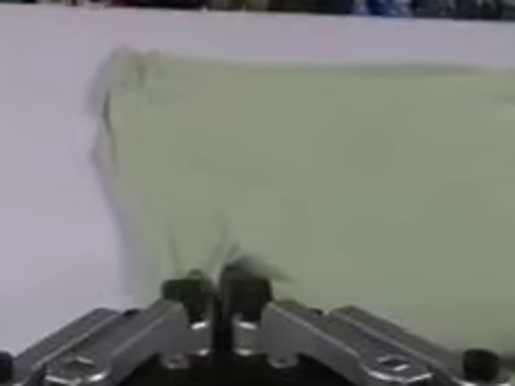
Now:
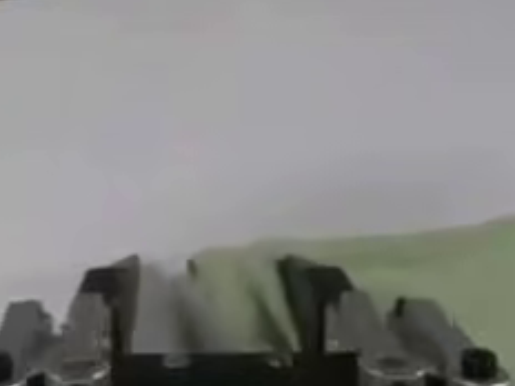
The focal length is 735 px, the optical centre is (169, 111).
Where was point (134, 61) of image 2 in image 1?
[99, 47]
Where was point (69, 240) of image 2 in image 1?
[2, 132]
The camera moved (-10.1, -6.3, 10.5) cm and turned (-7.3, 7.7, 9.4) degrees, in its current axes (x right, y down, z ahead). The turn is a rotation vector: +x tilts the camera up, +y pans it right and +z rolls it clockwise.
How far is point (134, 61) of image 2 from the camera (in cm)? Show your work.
Match in image 1: (99, 47)
Lens distortion: small
Corrected for the turn = (99, 47) rotated by (7.3, -7.7, -9.4) degrees = (-22, -30)
Disparity in x = -22 - 134 = -156 px
Pixels from centre = -22 - 169 = -191 px
Depth = (focal length * move right - pixels from centre * move ahead) / disparity = (735 * (-10.1) - (-191) * 10.5) / (-156) = (-7423.5 - (-2005.5)) / (-156) = -5418 / (-156) = 34.7 cm
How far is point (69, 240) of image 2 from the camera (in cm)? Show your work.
Match in image 1: (2, 132)
Lens distortion: small
Corrected for the turn = (2, 132) rotated by (7.3, -7.7, -9.4) degrees = (-108, 74)
Disparity in x = -108 - 69 = -177 px
Pixels from centre = -108 - 169 = -277 px
Depth = (focal length * move right - pixels from centre * move ahead) / disparity = (735 * (-10.1) - (-277) * 10.5) / (-177) = (-7423.5 - (-2908.5)) / (-177) = -4515 / (-177) = 25.5 cm
